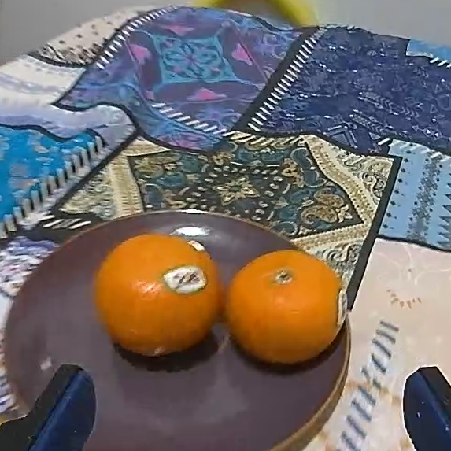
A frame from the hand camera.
Prompt: Based on the photo, is the smaller orange at 283,307 narrow enough to grip with fingers that open to 10 cm? Return a boolean.
Response: True

Prompt: Which direction, right or left, gets the smaller orange at 283,307 over to the dark round plate at 73,353?
Response: Left

